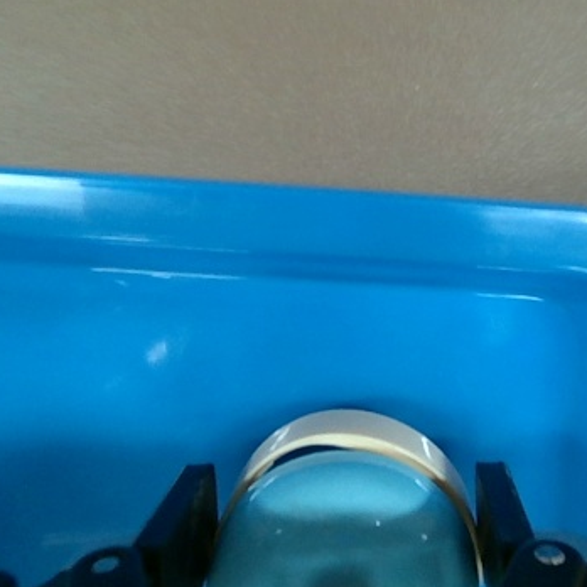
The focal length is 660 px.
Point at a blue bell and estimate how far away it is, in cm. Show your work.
Pixel: (346, 547)
Edge pixels: (218, 532), (476, 532)
Span in pixels = 476 - 218 = 258 px
True span ~ 5.4 cm
Depth = focal length * true span / span in pixels = 660 * 5.4 / 258 = 13.8 cm
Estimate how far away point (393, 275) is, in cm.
16.2
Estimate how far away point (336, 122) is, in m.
0.16
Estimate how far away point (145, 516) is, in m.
0.17
